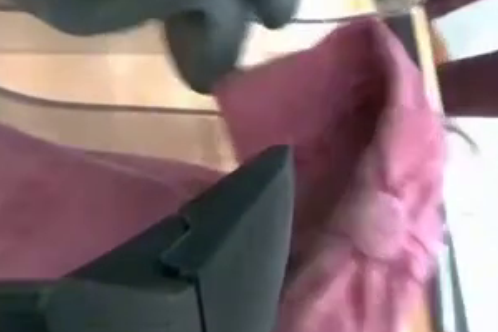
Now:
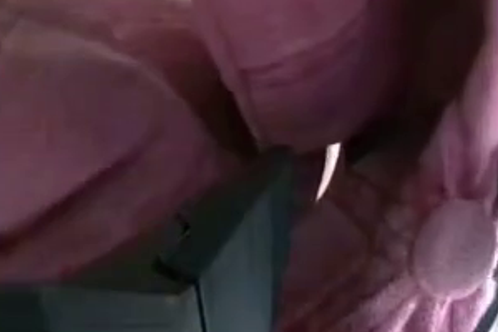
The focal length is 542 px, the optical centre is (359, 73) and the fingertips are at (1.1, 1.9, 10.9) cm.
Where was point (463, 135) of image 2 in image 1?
[379, 156]
